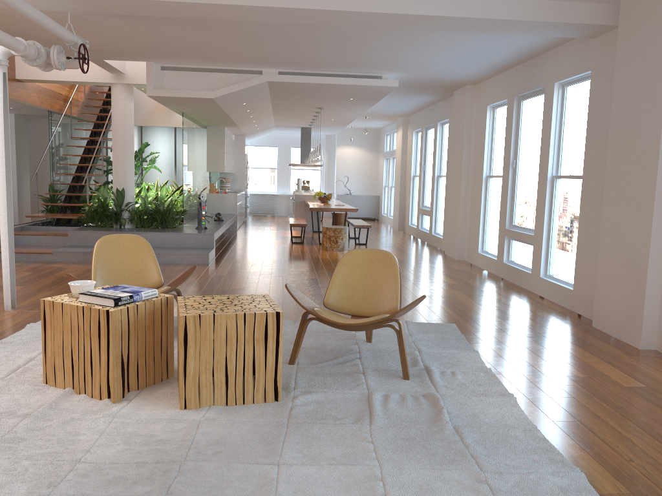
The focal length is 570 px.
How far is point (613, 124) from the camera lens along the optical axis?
15.9ft

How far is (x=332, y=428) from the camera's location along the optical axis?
287 centimetres

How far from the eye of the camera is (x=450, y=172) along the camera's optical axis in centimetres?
952

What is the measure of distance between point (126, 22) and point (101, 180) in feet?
26.4

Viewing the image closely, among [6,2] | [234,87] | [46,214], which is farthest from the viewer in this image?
[46,214]

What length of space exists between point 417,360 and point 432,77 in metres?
5.42

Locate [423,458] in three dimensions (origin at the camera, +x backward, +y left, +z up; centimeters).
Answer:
(-260, -42, -96)

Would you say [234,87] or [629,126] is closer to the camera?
[629,126]

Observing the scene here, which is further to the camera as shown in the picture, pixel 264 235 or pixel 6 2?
pixel 264 235

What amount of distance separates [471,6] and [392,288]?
2553 mm

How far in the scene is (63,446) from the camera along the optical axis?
261 centimetres

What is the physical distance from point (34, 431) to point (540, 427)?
2.52 meters

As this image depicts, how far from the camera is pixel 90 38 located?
6.36m

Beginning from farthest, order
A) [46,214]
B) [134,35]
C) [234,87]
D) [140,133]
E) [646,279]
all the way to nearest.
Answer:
[140,133] → [46,214] → [234,87] → [134,35] → [646,279]

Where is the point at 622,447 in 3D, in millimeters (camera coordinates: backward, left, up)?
(-2776, -1410, -966)

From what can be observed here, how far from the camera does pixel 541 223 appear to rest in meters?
6.44

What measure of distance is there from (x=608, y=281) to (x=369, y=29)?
323cm

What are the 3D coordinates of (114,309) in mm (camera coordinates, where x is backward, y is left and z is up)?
(-3089, 1165, -329)

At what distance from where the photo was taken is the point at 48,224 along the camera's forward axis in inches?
364

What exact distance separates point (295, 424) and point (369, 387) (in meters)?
0.67

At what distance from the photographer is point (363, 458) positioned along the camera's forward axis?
2.58 metres

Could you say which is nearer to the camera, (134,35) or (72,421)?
(72,421)

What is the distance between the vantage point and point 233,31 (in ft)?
19.3
